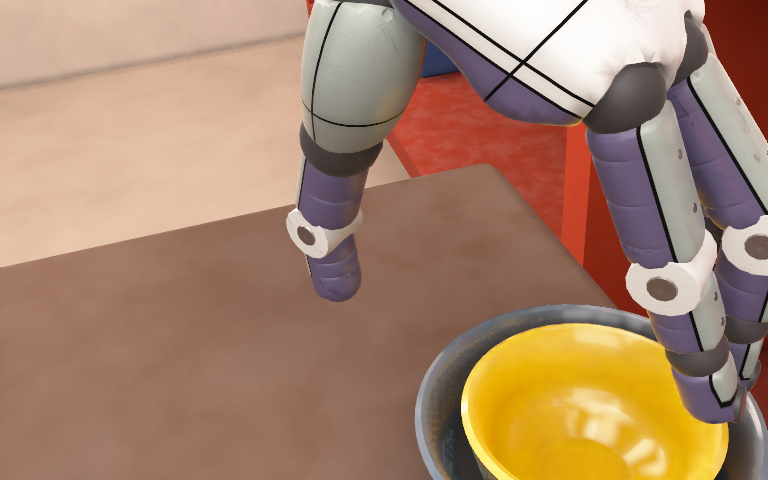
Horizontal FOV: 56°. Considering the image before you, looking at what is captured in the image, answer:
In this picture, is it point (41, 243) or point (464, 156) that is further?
point (41, 243)

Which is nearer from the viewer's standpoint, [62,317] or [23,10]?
[62,317]

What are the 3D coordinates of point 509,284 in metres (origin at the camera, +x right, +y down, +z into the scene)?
(0.059, 0.021, 0.340)

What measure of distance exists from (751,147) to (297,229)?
0.123m

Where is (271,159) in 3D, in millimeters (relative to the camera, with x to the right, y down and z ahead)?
(-343, -245, 2217)

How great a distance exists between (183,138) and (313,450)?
2.263 m

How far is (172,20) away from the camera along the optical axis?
2.981 meters

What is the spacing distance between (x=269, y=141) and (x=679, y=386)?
222.0cm

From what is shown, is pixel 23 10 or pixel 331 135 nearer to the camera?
pixel 331 135

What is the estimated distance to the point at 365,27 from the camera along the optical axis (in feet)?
0.499

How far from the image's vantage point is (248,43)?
3.110 m

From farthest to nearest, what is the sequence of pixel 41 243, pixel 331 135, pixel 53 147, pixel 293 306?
pixel 53 147
pixel 41 243
pixel 293 306
pixel 331 135

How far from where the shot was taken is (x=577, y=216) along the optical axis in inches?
29.61

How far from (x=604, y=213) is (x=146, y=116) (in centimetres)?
217.3

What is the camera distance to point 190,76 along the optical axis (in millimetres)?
2872

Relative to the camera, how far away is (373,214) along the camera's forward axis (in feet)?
1.317

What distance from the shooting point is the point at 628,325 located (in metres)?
0.247

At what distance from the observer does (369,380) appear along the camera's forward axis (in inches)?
11.70

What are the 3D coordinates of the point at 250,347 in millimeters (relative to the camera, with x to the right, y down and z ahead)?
(-59, 47, 321)

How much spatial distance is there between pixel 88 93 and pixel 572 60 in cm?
298.8

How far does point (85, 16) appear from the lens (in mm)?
2888

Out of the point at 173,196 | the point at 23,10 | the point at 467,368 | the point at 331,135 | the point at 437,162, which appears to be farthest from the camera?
the point at 23,10

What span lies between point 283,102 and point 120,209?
762 millimetres
